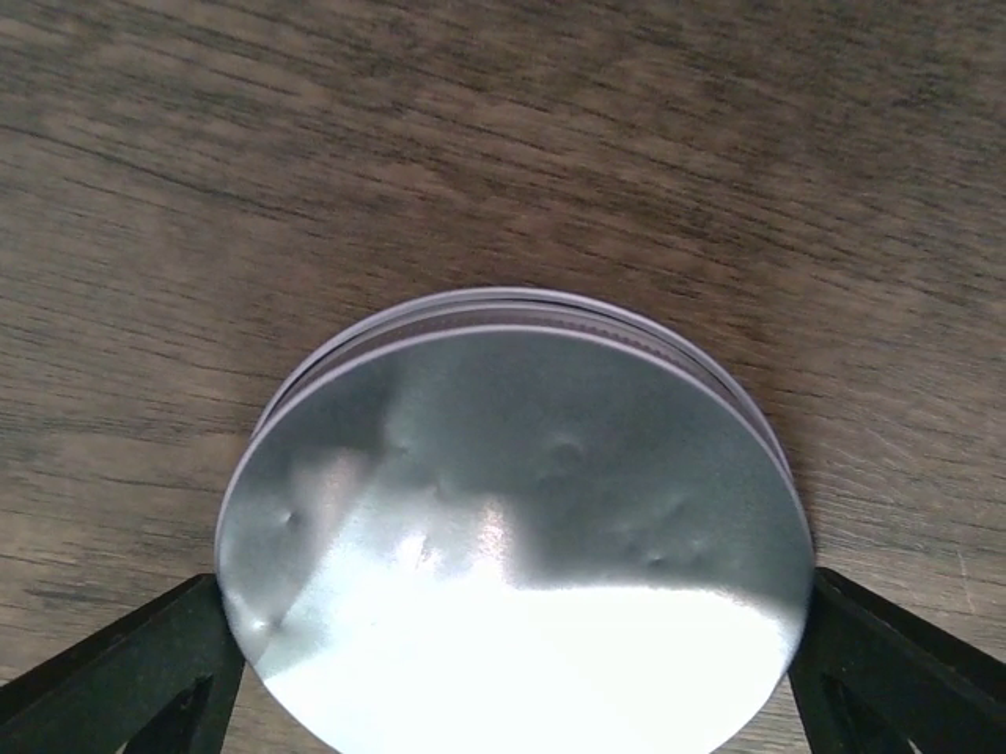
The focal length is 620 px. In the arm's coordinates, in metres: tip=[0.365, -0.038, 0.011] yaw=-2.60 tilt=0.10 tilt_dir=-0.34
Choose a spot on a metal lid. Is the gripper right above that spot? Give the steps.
Metal lid: at (511, 530)
Spot straight below the gripper: (513, 606)
Gap right in the picture ≈ 0.001 m
Gap up in the picture ≈ 0.021 m
Picture right, in the arm's axes = (cos(yaw), sin(yaw)) = (cos(-2.60), sin(-2.60)) = (-0.857, -0.516)
Picture up, in the arm's axes = (-sin(yaw), cos(yaw)) = (0.516, -0.857)
Move = gap right · picture right + gap up · picture up = 0.001 · (-0.857, -0.516) + 0.021 · (0.516, -0.857) = (0.010, -0.019) m
New position = tip + move = (0.365, -0.038) + (0.010, -0.019) = (0.375, -0.057) m
Length of the move = √(0.010² + (-0.019)²) = 0.021 m
Lined up (within 0.02 m)? 0.021 ≥ 0.02, so no
